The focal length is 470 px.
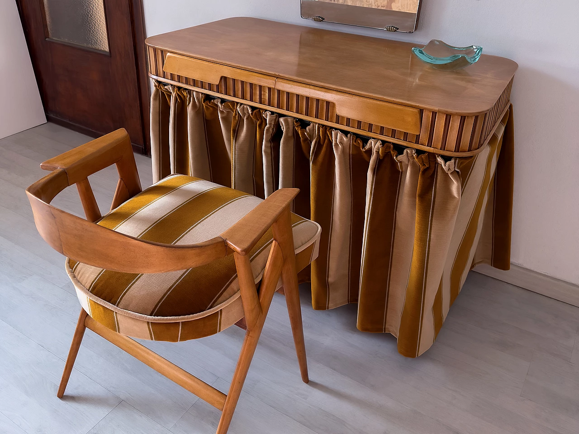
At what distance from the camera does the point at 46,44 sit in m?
2.76

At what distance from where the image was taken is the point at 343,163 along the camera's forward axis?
130 cm

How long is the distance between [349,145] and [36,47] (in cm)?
244

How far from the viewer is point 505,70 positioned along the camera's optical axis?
4.40ft

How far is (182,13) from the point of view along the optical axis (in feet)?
6.95

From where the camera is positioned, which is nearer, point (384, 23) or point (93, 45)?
point (384, 23)

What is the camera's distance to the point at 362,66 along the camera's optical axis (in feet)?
4.42

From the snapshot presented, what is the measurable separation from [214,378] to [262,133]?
2.51 feet

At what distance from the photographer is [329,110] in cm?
125

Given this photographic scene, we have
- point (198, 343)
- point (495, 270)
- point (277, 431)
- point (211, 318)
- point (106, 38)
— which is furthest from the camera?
point (106, 38)

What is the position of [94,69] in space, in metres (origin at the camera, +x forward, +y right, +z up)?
(2.63, -1.10, 0.83)

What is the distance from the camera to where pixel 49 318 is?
1.62 meters

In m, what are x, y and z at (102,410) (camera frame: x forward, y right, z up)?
(1.32, -0.53, -0.55)

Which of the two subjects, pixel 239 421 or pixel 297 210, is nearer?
pixel 239 421

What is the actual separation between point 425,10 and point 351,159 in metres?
0.63

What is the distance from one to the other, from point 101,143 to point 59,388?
0.74 m

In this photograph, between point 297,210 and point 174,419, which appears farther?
point 297,210

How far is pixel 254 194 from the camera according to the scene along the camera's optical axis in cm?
158

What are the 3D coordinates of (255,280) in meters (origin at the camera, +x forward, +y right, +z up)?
(1.05, -0.08, -0.14)

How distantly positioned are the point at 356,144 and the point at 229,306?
56 centimetres

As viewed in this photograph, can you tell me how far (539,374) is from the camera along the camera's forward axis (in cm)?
146

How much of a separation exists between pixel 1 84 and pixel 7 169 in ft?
2.01

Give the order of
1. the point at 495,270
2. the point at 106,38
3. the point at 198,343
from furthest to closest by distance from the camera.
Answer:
the point at 106,38, the point at 495,270, the point at 198,343
